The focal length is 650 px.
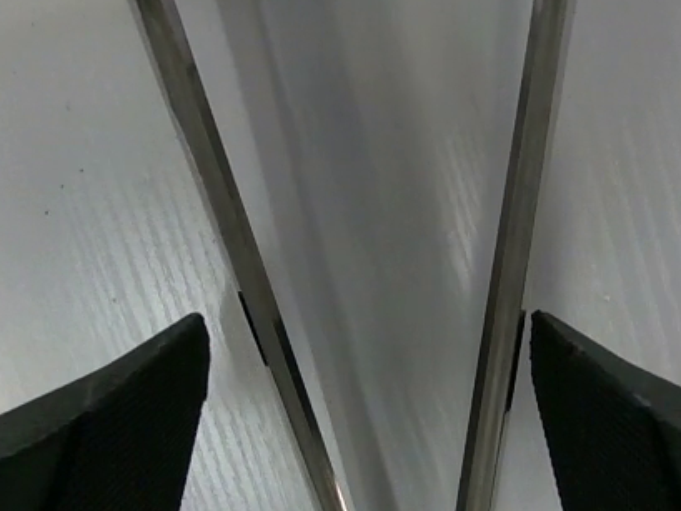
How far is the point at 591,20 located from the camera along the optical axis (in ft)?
0.47

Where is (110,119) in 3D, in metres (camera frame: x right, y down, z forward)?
(-0.054, -0.032, 0.154)

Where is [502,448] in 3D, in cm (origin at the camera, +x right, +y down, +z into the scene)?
(4.1, 4.9, 16.3)

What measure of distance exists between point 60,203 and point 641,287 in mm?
141

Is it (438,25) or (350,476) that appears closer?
(438,25)

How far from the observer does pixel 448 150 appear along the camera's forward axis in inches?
5.94

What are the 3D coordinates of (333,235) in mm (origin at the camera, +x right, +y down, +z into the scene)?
(-1, -5, 156)

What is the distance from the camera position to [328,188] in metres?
0.15

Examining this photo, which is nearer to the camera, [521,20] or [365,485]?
[521,20]

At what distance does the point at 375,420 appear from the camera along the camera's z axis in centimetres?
16.4

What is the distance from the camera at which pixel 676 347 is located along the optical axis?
0.16 m

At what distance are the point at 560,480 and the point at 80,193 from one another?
0.410ft

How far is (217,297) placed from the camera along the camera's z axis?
0.527 feet

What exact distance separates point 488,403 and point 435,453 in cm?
1.9

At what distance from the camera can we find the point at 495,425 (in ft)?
0.53

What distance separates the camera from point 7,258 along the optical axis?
0.16 m

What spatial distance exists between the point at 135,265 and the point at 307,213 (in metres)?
0.04

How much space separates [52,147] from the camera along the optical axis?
15.6cm

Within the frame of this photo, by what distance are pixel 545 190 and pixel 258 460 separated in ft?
0.32

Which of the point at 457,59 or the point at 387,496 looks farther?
the point at 387,496

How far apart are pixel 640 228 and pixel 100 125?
130mm
